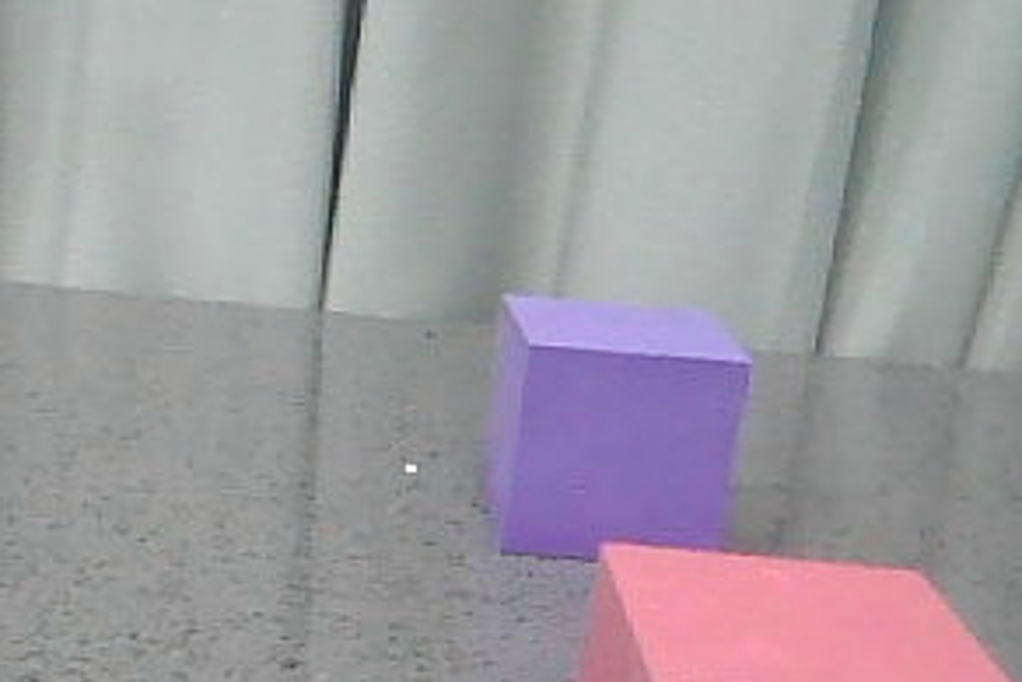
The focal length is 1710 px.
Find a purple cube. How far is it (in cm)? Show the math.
Pixel: (614, 438)
Edge pixels: (493, 422), (737, 442)
Apparent size = √((737 - 493)² + (442 - 422)²) = 245 px
Actual size ≈ 6.6 cm
Depth = focal length · actual size / apparent size = 1710 · 6.6 / 245 = 46.1 cm
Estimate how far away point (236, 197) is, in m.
0.70
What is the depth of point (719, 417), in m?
0.46
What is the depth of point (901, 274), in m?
0.72
